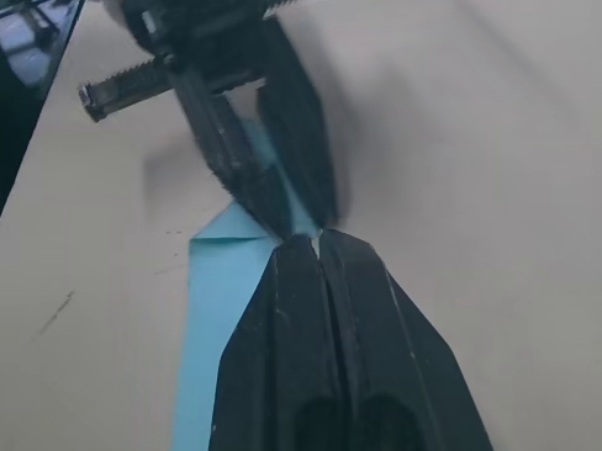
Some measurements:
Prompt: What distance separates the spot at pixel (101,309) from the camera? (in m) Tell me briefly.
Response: The range from the camera to the spot at pixel (101,309) is 0.163 m.

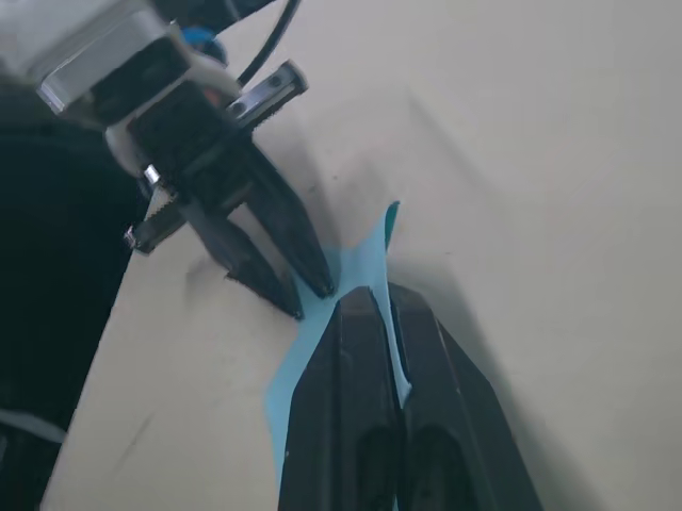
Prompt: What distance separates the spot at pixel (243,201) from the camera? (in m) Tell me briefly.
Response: The range from the camera to the spot at pixel (243,201) is 0.166 m.

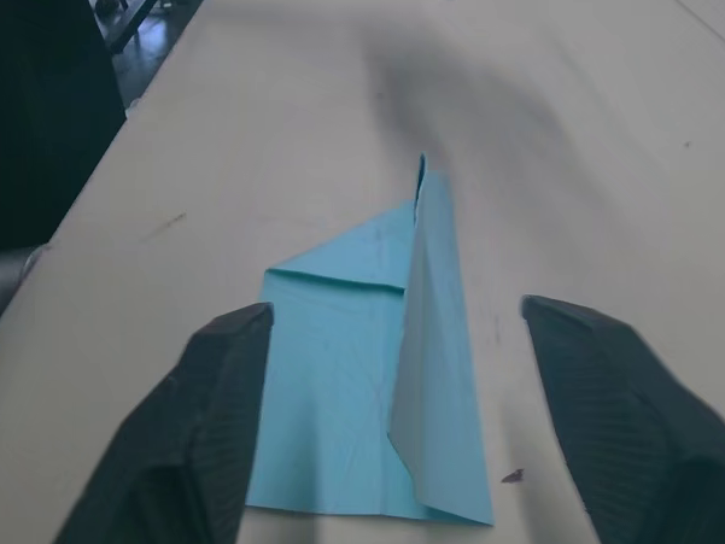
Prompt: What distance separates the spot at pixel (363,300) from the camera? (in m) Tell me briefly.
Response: The range from the camera to the spot at pixel (363,300) is 0.165 m.

